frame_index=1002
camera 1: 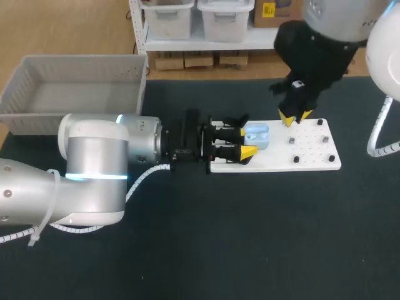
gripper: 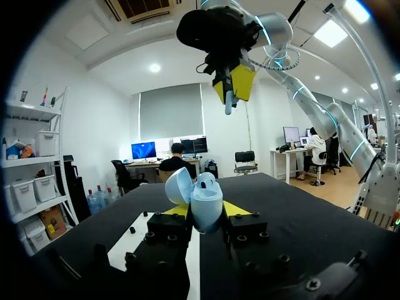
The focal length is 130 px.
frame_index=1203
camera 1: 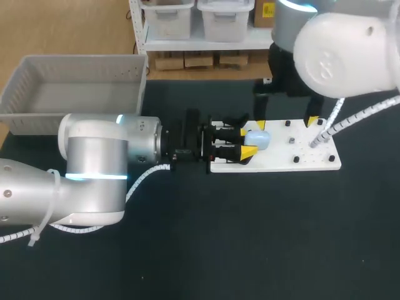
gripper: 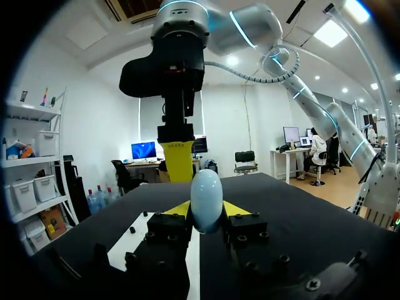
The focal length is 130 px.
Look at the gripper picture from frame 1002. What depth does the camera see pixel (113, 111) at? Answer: Pixel (113, 111) sits about 7 feet away.
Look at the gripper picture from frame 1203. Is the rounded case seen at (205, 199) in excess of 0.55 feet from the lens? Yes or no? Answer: no
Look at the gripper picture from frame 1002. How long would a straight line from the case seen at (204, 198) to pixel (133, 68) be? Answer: They're about 9 feet apart.
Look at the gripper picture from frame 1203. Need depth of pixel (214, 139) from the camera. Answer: About 9 feet.
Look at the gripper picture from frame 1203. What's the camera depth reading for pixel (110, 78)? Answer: Looks like 6 feet.
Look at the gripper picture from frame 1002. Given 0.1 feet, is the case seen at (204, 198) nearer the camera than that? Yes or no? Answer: no
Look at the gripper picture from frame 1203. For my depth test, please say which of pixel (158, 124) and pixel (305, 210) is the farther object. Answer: The more distant is pixel (158, 124).
